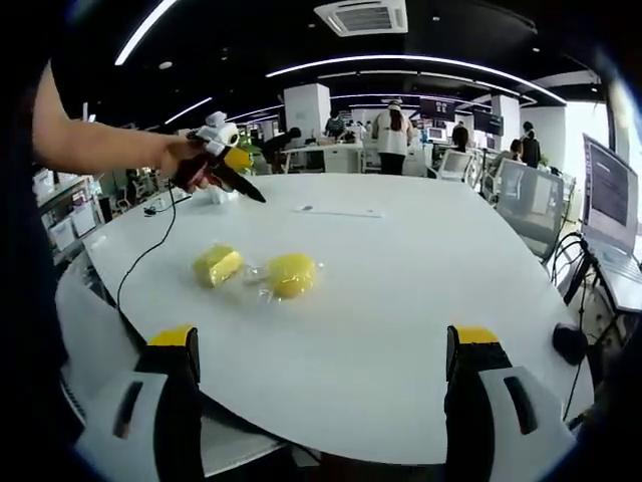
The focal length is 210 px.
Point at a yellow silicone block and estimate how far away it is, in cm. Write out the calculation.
Position in the image: (291, 271)
Edges: (268, 276), (314, 276)
Span in the image = 314 - 268 = 46 px
Physical span: about 7.7 cm
Depth = focal length * physical span / span in the image = 210 * 7.7 / 46 = 35.2 cm
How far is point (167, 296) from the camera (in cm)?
33.6
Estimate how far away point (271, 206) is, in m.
0.753
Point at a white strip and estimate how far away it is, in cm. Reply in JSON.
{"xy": [357, 57], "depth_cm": 284.5}
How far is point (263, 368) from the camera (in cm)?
21.9
